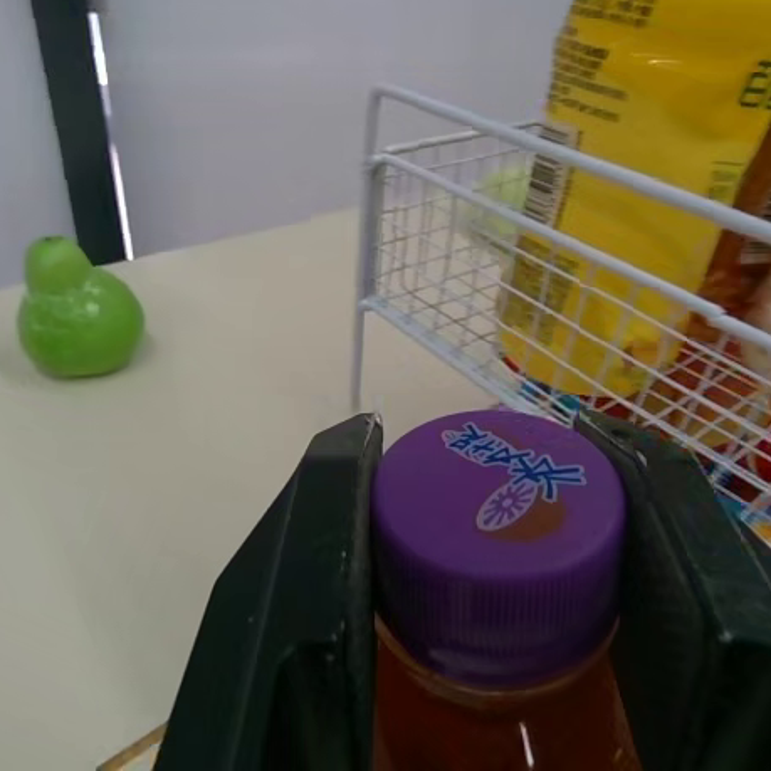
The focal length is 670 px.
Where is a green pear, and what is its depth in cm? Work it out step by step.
Pixel: (79, 316)
Edges: (81, 251), (81, 375)
Size in the image = 375 - 251 = 124 px
Physical size ≈ 7.7 cm
Distance from the camera = focal length × physical size / size in the image = 670 × 7.7 / 124 = 41.6 cm
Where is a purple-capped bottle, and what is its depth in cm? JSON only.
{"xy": [498, 506], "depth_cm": 7.5}
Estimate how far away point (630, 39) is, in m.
0.177
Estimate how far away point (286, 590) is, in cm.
6.1
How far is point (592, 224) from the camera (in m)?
0.193
